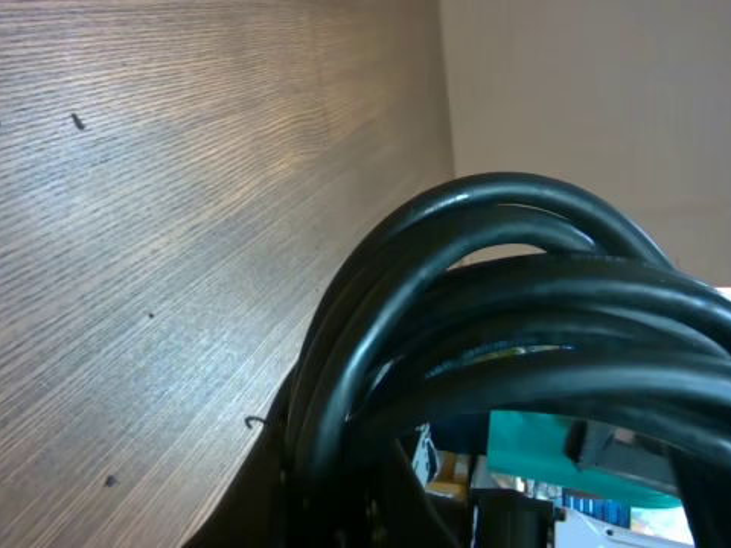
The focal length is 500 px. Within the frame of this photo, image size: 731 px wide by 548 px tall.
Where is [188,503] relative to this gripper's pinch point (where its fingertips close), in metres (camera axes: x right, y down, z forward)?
(-0.082, 0.082, 0.148)

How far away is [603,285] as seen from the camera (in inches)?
3.40

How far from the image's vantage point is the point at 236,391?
11.07 inches

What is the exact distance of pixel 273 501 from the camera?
2.48 inches

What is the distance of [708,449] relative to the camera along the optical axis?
0.081 m

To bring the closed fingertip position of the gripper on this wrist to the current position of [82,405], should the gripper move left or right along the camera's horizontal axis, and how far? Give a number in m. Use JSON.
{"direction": "left", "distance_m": 0.103}

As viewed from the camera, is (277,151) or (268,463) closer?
(268,463)

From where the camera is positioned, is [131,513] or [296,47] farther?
[296,47]

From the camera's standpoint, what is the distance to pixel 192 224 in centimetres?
24.5

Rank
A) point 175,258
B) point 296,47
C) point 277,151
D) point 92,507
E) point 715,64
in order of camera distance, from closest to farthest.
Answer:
1. point 92,507
2. point 175,258
3. point 277,151
4. point 296,47
5. point 715,64

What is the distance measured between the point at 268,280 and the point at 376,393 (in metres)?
0.236

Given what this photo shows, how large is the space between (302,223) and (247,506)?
30.2cm

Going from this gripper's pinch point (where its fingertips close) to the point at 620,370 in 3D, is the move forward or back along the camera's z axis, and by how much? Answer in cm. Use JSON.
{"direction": "back", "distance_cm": 1.8}

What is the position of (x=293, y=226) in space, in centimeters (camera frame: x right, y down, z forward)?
(-5.1, -3.3, 34.0)

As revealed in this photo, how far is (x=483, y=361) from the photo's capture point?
0.268 feet

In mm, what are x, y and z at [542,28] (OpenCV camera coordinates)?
(251, -351, 722)

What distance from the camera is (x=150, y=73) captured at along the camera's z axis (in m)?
0.218

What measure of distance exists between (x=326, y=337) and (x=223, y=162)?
0.208 metres

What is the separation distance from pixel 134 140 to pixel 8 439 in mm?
128

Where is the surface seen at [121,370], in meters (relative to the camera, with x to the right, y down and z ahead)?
(-0.105, 0.041, 0.203)

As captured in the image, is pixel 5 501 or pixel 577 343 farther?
pixel 5 501

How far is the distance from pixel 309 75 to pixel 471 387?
0.332 m

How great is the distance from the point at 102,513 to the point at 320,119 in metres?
0.295

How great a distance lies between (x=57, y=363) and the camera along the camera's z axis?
175 mm

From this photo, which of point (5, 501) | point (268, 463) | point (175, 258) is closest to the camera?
point (268, 463)

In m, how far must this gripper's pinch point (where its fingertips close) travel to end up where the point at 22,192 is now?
0.145

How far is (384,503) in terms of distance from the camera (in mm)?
64
